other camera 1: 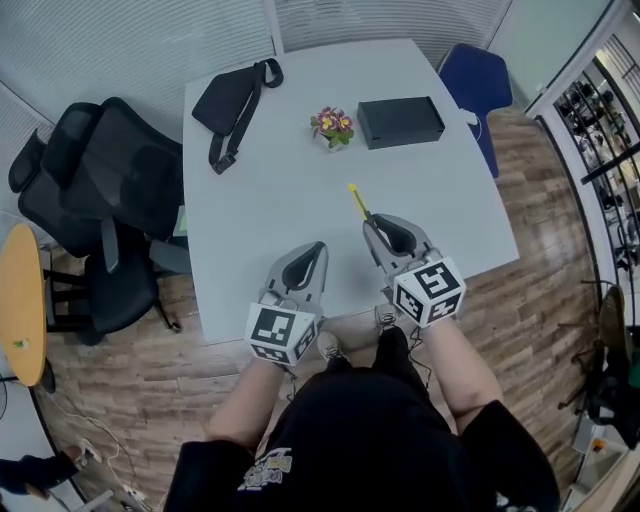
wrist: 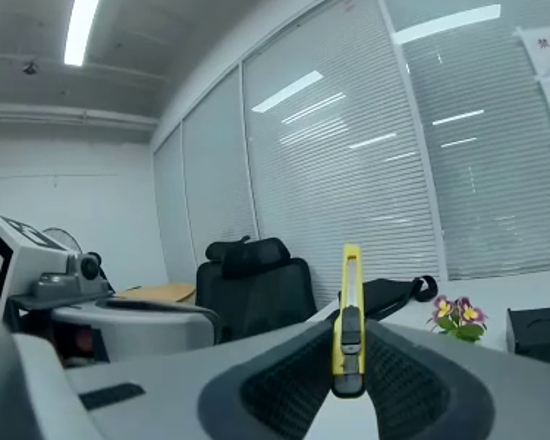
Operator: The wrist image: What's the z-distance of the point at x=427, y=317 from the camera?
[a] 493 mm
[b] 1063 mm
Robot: a
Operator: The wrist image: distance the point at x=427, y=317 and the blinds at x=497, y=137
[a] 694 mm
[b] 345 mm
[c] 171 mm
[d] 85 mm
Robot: a
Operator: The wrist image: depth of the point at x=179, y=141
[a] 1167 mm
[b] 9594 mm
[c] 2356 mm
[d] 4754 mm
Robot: c
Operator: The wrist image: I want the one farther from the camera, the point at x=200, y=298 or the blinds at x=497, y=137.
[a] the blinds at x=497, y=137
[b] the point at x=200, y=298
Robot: b
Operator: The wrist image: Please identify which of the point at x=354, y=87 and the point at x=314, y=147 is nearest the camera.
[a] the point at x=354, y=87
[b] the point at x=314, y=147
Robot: a
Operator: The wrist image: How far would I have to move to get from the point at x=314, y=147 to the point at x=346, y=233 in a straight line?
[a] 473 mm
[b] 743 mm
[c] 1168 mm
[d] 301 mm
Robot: a
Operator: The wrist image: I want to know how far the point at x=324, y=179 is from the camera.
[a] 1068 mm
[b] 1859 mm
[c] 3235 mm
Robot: a
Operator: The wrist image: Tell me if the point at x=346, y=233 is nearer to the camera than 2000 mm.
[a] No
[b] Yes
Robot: b
